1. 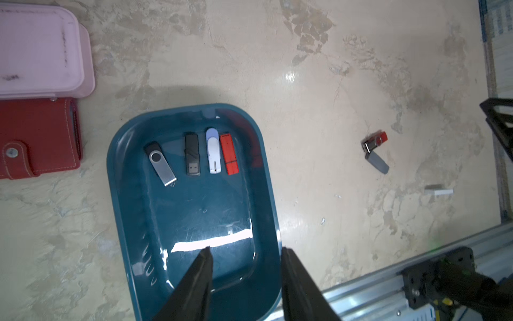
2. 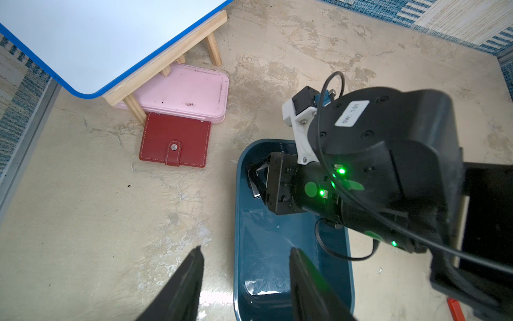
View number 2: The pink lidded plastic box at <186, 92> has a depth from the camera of 31 centimeters.
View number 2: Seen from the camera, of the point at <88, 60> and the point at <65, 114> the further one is the point at <65, 114>.
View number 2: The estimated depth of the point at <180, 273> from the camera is 7 centimeters.
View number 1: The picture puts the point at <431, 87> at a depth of 39 centimeters.
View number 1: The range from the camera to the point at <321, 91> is 32 centimeters.
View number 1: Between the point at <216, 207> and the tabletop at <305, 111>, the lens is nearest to the point at <216, 207>.
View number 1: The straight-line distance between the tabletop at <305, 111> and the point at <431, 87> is 33 centimeters.
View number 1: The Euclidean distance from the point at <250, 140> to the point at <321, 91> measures 18 centimeters.
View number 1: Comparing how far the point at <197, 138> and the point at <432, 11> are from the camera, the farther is the point at <432, 11>.
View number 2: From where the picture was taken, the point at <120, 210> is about 27 centimeters away.
